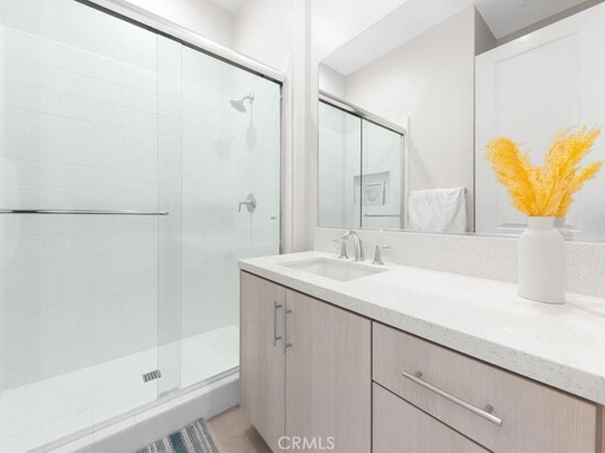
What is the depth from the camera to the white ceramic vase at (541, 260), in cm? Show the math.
Edges: (541, 216), (541, 302)
Real size across the view ≈ 20.2 cm
Size in the image = 302 − 216 = 86 px
Focal length ≈ 270 px
Depth = focal length × real size / size in the image = 270 × 20.2 / 86 = 63.4 cm
